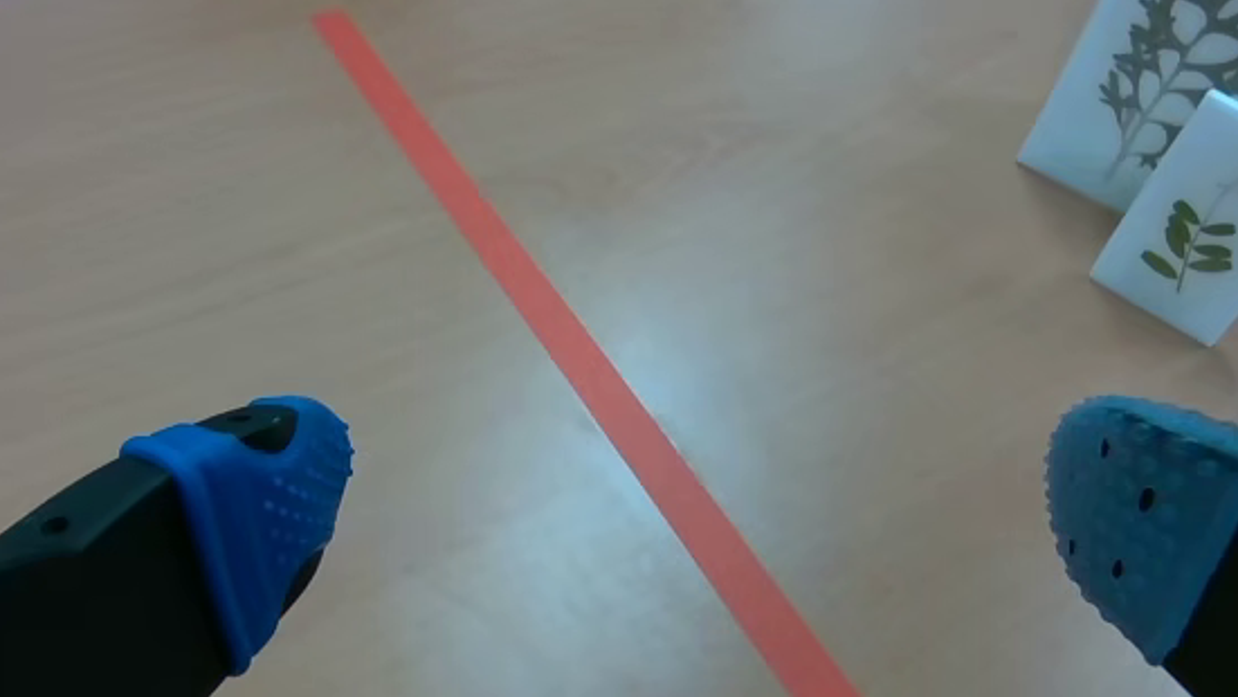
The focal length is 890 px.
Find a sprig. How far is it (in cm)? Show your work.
Location: (1180, 241)
Edges: (1163, 231), (1226, 271)
Size in pixels = √((1226 − 1163)² + (271 − 231)²) = 75 px
True size ≈ 3.0 cm
Distance = focal length × true size ÷ size in pixels = 890 × 3.0 ÷ 75 = 35.6 cm
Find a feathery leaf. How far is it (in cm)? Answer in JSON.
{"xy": [1176, 32], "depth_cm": 37.0}
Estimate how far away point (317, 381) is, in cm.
33.5
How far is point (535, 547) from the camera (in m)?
0.302
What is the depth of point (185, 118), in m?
0.416
